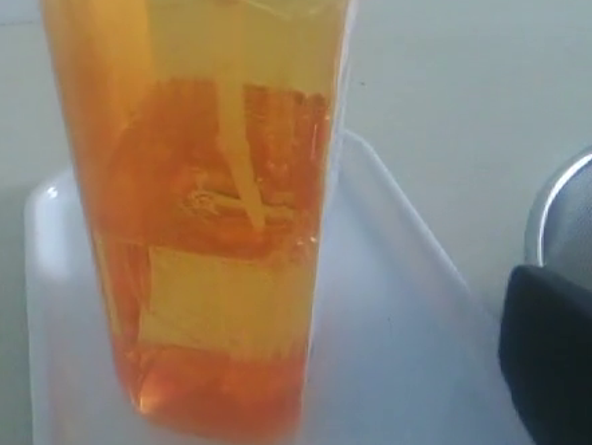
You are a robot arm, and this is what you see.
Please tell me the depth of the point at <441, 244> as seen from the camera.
That's 14.3 inches.
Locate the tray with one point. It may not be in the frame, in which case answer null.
<389, 306>
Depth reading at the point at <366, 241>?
Approximately 14.2 inches.
